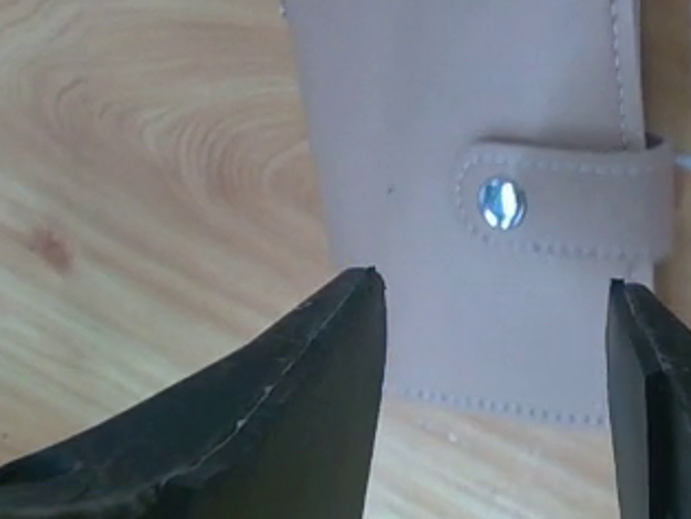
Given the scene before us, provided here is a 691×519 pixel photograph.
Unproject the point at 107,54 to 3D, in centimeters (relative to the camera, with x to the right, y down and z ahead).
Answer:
(-5.9, -5.3, 25.2)

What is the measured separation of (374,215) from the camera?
0.201m

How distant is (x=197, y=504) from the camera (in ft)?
0.236

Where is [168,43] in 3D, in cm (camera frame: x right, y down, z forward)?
(-4.2, -5.3, 23.9)

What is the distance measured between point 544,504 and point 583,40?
123 mm

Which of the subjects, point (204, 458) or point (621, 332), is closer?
point (204, 458)

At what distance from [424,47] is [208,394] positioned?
9.6cm

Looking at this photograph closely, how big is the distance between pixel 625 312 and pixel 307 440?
46 millimetres

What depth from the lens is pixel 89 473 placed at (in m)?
0.082

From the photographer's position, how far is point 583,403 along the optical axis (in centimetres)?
19.1

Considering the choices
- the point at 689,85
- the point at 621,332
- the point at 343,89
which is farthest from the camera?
the point at 343,89

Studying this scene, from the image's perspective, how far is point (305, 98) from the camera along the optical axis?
0.202 meters

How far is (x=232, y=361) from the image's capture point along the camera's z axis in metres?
0.112

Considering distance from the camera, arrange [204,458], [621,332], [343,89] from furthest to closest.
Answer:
1. [343,89]
2. [621,332]
3. [204,458]

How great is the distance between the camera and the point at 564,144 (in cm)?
16.9

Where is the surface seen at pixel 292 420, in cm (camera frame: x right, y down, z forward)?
(-0.5, 1.6, 9.7)

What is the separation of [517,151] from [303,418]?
88 mm

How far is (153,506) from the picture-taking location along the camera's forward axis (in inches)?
2.66

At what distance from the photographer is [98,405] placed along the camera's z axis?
321 millimetres

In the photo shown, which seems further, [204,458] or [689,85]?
[689,85]

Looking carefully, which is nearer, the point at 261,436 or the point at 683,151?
the point at 261,436

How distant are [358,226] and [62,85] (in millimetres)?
106

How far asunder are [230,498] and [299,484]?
0.069 feet
